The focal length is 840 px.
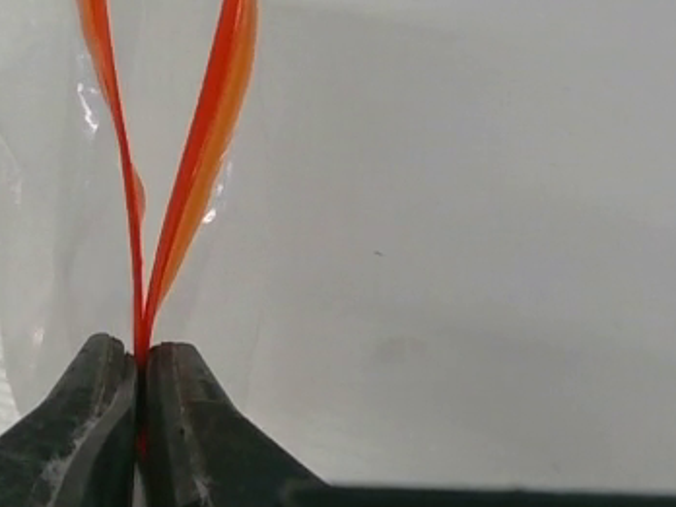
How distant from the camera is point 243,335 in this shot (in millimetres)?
357

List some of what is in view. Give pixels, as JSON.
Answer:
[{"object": "zipper", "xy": [222, 61]}]

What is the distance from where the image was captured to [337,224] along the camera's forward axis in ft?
1.232

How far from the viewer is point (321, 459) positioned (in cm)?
34.1

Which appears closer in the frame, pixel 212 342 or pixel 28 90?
pixel 212 342

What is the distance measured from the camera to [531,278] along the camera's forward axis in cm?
37.0

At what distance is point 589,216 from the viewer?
1.248ft

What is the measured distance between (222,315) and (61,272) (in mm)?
74

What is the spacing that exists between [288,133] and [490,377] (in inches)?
5.43

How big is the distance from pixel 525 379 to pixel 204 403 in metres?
0.264

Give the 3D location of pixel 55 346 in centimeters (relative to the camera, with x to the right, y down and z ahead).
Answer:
(-12.2, 4.1, 34.8)

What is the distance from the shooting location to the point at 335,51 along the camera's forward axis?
405 mm

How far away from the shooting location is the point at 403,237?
0.374 meters

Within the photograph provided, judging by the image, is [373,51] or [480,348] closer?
[480,348]

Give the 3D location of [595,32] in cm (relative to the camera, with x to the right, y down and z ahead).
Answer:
(11.3, -10.0, 41.1)

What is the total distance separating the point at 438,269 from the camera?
370 mm

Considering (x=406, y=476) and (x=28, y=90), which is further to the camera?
(x=28, y=90)

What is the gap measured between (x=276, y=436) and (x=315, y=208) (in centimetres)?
10.1
